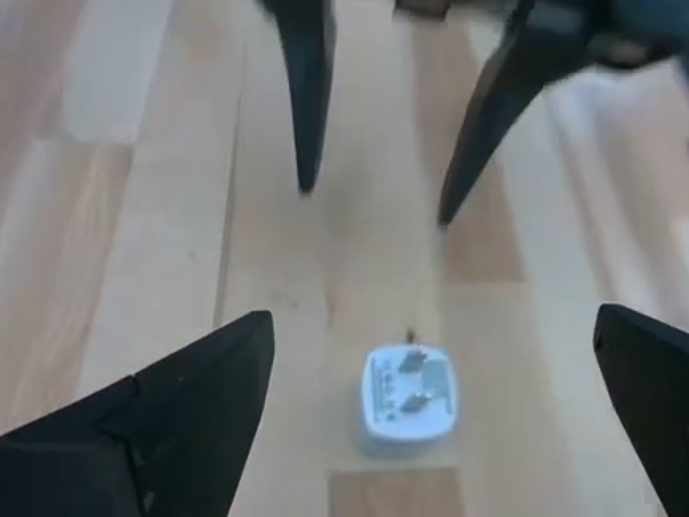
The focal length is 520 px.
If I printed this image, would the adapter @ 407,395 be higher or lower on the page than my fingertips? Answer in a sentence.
The adapter @ 407,395 is lower in the image.

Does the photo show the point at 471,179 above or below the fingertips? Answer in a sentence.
The point at 471,179 appears above the fingertips in the photo.

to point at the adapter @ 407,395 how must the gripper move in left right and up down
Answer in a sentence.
Lining the jaws up with the adapter @ 407,395 requires a translation of 0.6cm to the left and 4.7cm down.

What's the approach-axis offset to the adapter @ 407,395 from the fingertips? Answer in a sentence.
Measured along the approach axis, the fingertips are short of the adapter @ 407,395 by 3.8cm.

